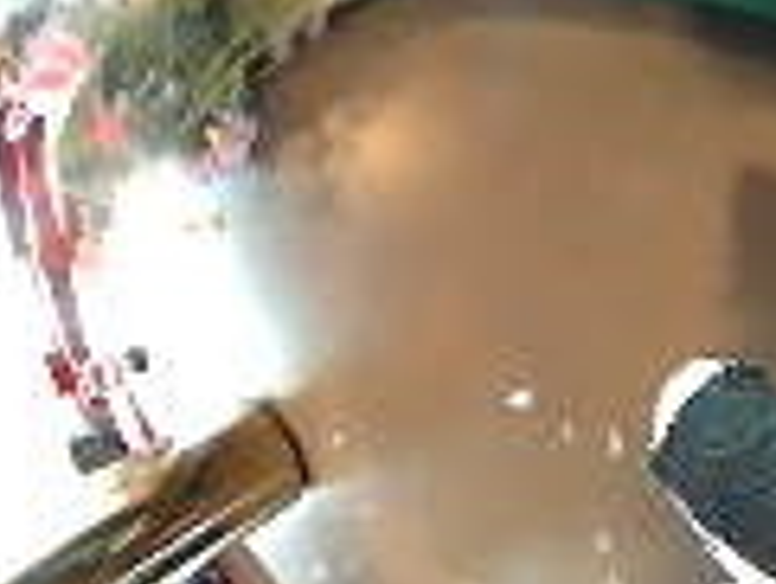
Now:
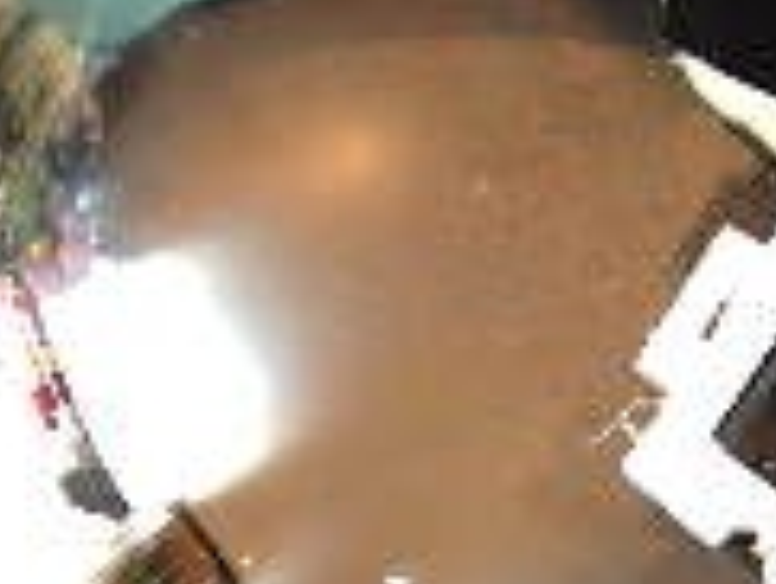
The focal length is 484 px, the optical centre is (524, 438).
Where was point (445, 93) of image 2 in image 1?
[634, 53]
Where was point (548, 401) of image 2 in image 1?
[675, 216]
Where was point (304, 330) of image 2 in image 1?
[496, 189]
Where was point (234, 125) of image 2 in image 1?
[463, 52]
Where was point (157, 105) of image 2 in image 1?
[373, 33]
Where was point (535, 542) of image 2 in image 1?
[653, 318]
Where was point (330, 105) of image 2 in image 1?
[554, 49]
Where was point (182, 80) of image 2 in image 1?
[410, 17]
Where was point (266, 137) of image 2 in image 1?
[494, 63]
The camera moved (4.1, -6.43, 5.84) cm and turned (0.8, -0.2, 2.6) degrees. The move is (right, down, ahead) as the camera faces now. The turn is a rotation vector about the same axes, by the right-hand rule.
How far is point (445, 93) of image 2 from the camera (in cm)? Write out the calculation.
Same point in image 1: (634, 53)
Lens distortion: too large to triangulate
Estimated depth ≈ 6.5 cm
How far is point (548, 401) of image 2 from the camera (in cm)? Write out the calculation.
Same point in image 1: (675, 216)
Lens distortion: too large to triangulate
Estimated depth ≈ 8.4 cm
